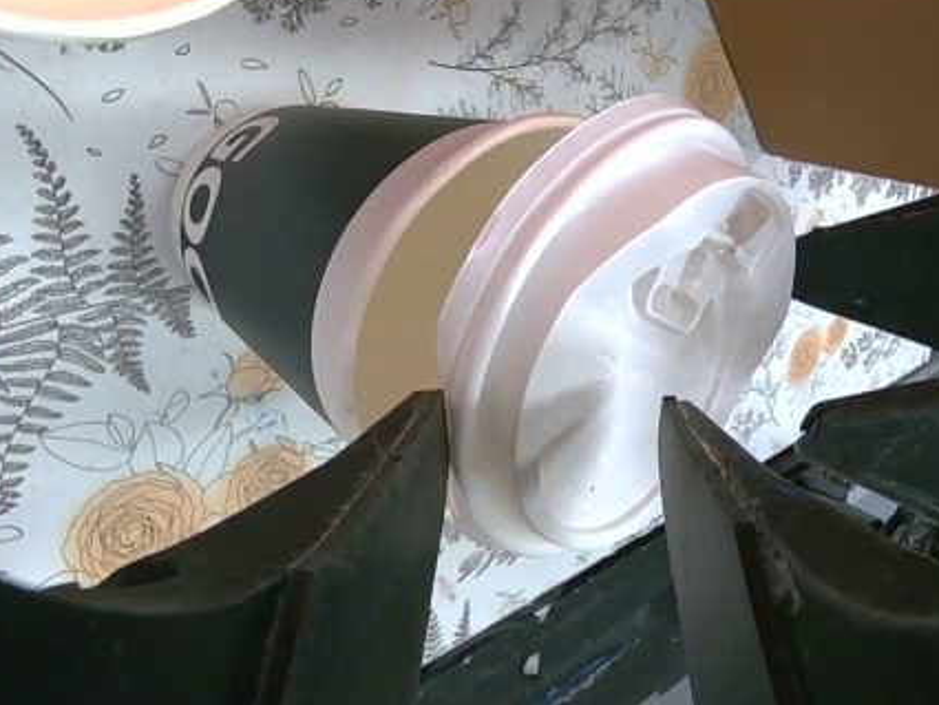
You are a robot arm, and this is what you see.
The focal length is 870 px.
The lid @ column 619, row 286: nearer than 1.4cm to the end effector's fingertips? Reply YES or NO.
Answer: NO.
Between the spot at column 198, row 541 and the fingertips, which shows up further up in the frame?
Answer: The fingertips.
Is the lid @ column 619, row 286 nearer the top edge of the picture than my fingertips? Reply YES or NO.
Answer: YES.
